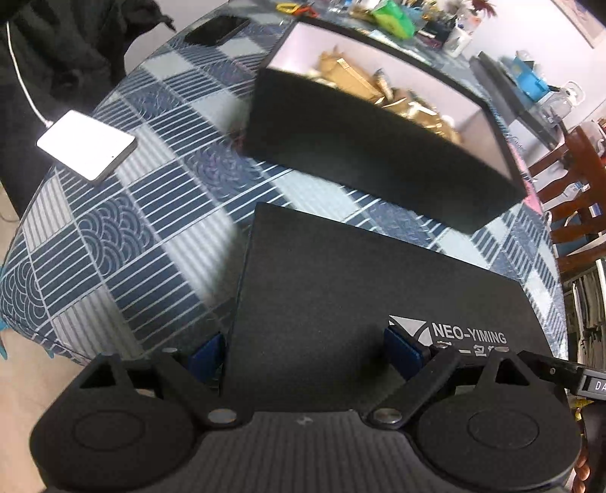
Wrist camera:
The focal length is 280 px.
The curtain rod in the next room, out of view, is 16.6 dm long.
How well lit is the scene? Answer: Brightly and fairly evenly lit
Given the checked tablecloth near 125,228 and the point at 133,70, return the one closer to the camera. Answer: the checked tablecloth near 125,228
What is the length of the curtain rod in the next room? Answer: The curtain rod is 16.6 dm long.
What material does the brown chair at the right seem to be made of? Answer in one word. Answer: Wood
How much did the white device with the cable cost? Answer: The photo doesn't show what it cost, so I can't tell.
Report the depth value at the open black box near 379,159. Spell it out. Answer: twenty-six centimetres
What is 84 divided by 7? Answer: It's 12
